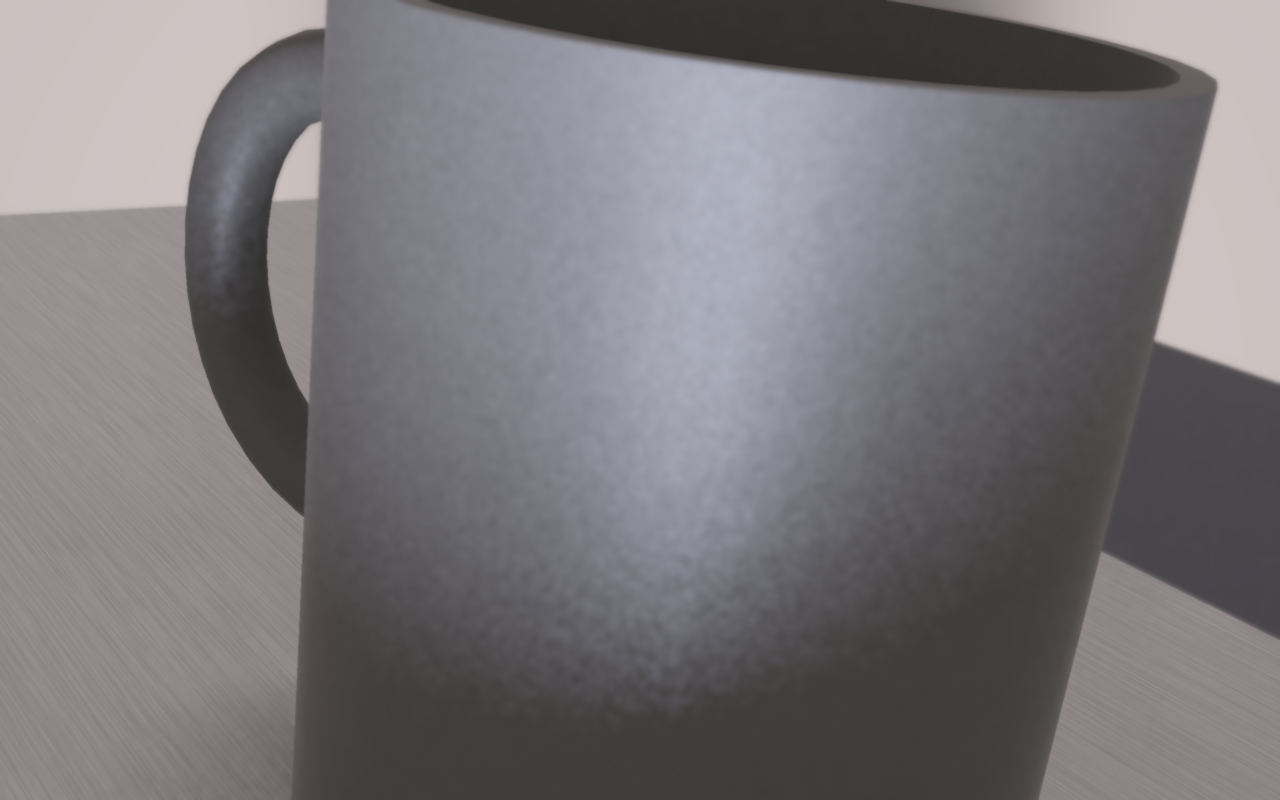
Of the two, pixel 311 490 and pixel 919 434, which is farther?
pixel 311 490

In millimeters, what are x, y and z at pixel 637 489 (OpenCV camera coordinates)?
(0, 6, 108)

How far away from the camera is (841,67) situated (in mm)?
167

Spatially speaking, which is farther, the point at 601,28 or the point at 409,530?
the point at 601,28

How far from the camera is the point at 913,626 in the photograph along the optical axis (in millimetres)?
114

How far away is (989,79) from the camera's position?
0.158 metres

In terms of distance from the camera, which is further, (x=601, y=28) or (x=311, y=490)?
(x=601, y=28)

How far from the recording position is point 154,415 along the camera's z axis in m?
0.246

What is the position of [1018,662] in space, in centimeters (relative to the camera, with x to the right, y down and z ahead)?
(3.1, 2.2, 12.3)

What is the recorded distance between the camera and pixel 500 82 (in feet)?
0.337

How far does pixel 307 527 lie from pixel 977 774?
0.208ft

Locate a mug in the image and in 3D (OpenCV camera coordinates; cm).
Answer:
(693, 385), at (0.4, -0.1, 10.4)

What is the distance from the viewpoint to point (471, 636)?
4.60 inches

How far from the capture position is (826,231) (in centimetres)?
10.0

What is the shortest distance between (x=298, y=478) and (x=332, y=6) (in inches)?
2.83

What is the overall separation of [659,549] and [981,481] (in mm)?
25

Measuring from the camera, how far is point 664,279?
10.2 cm
